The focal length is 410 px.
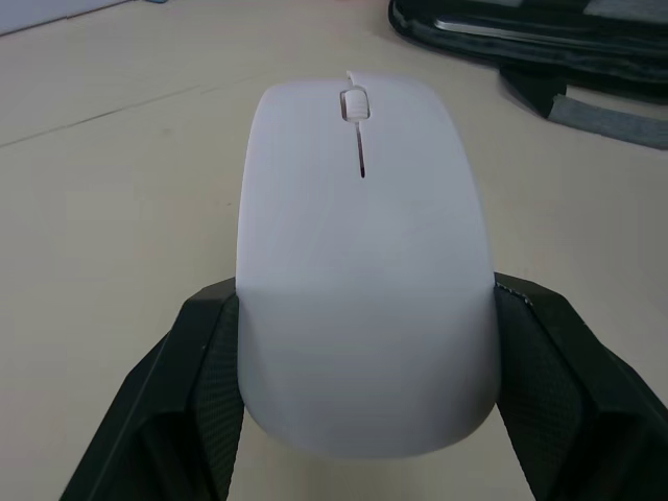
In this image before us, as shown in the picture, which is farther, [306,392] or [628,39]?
[628,39]

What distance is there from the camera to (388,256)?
0.273ft

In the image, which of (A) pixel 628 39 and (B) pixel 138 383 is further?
(A) pixel 628 39

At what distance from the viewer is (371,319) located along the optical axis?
0.08 m

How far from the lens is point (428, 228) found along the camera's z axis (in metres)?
0.09

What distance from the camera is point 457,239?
0.09 meters

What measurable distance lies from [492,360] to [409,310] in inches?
0.77

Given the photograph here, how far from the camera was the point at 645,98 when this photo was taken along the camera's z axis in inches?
10.31

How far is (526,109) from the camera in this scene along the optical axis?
258 millimetres

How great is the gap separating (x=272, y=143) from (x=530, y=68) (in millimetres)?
263

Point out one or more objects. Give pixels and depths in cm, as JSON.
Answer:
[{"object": "mouse", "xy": [362, 260], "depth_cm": 8.3}]

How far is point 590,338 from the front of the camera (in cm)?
6.5

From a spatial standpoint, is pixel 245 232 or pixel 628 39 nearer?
pixel 245 232

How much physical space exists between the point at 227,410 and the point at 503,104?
0.26m

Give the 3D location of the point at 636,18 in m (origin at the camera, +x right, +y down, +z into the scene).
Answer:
(0.194, -0.148, 0.259)

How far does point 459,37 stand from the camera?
0.30m

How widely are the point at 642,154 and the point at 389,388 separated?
0.750 feet

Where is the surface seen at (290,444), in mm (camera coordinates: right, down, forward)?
(-9, 39, 81)
